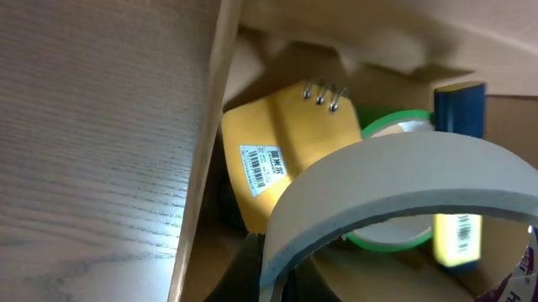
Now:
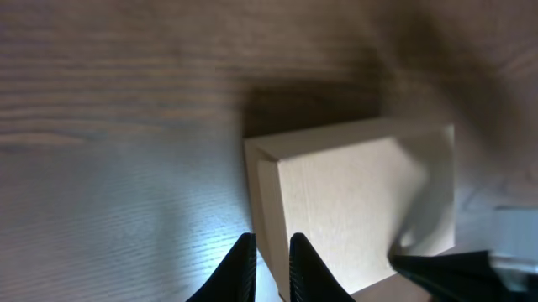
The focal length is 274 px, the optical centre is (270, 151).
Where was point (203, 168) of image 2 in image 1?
[110, 50]
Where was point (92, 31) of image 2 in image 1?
out of view
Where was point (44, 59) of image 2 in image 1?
out of view
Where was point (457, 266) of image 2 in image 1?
moved
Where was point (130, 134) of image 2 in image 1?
out of view
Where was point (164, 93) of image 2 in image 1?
out of view
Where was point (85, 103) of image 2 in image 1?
out of view
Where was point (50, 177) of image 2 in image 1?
out of view
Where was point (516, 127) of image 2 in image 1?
out of view
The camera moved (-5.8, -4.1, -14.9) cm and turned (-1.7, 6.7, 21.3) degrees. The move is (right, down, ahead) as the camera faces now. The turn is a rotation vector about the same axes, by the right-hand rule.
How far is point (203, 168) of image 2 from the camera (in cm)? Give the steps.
Same point in image 1: (110, 50)
Lens distortion: small
Corrected for the turn = (110, 50) rotated by (1.7, -6.7, -21.3) degrees = (32, 109)
Shift in x = 32 − 203 = -171 px
Pixels from centre = 32 − 270 = -238 px
Depth = (focal length × move right − pixels from centre × move ahead) ÷ shift = (274 × (-5.8) − (-238) × (-14.9)) ÷ (-171) = (-1589.2 − 3546.2) ÷ (-171) = -5135.4 ÷ (-171) = 30.0 cm
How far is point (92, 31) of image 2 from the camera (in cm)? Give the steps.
Same point in image 1: out of view, so can't triangulate
Depth by eye ≈ 23.7 cm
